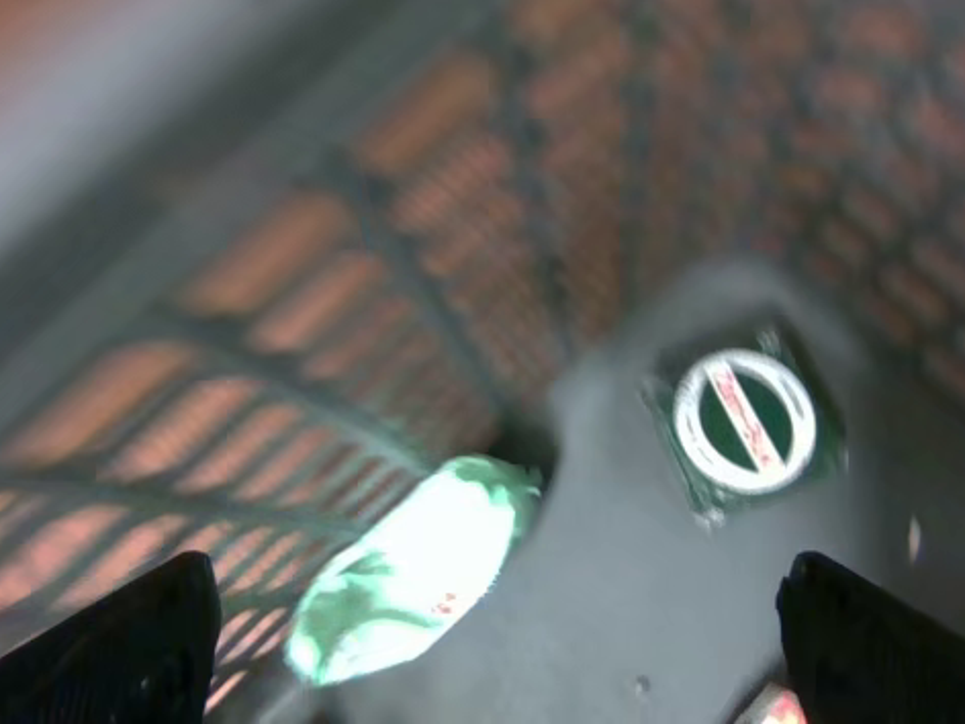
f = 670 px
Does the green packet at (737, 395) appear on the right-hand side relative to the gripper?
yes

Do you know how far the fingertips are from the green wipes pack at (395, 590)? Tell me briefly.
approx 16.2 cm

How much approach distance remains between the fingertips and the green packet at (737, 395)? Tell me briefly.
Around 16.8 cm forward.

